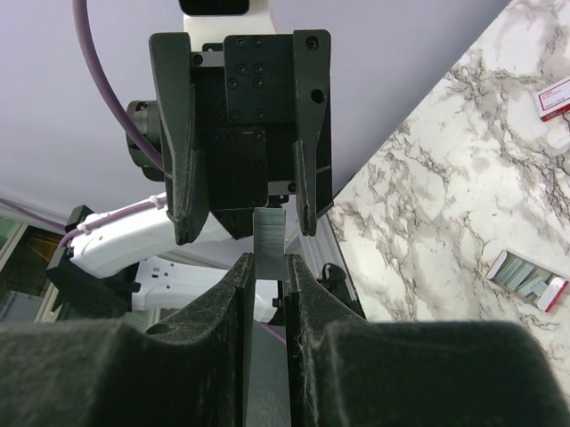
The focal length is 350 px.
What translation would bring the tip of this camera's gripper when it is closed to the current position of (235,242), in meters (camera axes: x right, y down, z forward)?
(-0.116, 0.047, 0.695)

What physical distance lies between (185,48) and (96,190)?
2.055 feet

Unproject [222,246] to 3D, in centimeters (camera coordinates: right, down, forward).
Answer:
(-15.4, 7.6, 84.0)

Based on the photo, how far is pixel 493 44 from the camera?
1.749 ft

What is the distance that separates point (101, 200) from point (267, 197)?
2.098 feet

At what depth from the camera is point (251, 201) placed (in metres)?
0.21

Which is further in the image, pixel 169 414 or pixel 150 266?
pixel 150 266

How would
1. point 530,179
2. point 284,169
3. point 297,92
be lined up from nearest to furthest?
point 297,92, point 284,169, point 530,179

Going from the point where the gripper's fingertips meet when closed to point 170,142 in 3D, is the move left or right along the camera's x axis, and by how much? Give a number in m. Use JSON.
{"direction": "left", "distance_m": 0.048}

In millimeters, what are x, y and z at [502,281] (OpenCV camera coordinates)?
(245, 75, 394)

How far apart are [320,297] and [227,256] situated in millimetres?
787

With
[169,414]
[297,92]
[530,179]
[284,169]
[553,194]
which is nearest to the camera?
[169,414]

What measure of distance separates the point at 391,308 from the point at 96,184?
60.3 cm

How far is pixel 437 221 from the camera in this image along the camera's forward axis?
0.51m

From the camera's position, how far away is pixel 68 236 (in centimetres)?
39.2

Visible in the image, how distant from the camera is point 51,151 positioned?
64.4cm

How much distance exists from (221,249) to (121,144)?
0.33 metres

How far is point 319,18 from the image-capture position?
0.55 meters

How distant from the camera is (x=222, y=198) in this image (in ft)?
0.69

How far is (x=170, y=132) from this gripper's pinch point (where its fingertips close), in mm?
77

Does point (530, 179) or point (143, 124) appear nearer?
point (143, 124)

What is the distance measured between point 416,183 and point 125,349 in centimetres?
58.2

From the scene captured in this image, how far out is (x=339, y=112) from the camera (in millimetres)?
664

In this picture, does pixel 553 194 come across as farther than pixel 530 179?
No

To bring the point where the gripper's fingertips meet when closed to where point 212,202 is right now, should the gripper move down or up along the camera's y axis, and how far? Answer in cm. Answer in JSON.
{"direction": "up", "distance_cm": 2.6}

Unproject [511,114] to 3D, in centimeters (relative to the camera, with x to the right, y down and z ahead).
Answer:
(30.3, -13.6, 46.6)

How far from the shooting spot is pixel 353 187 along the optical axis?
0.70 metres
